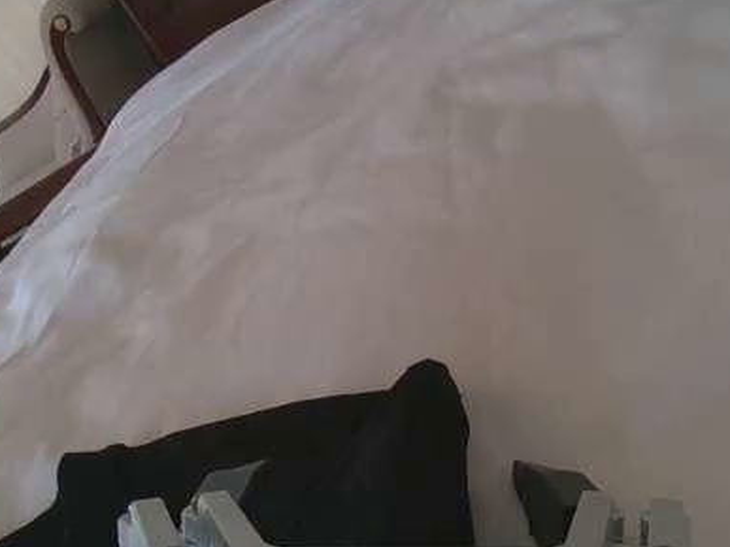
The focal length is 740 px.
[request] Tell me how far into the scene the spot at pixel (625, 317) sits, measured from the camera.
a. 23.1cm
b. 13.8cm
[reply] a
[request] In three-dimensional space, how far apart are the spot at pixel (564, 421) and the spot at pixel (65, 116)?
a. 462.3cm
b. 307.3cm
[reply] b
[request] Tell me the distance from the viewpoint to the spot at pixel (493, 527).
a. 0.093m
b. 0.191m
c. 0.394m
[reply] b
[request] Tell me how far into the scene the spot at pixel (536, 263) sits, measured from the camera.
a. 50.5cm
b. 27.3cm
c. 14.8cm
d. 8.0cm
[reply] b
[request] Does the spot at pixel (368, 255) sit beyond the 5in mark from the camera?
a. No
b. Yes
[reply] b
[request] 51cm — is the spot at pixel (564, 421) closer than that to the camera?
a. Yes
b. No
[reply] a
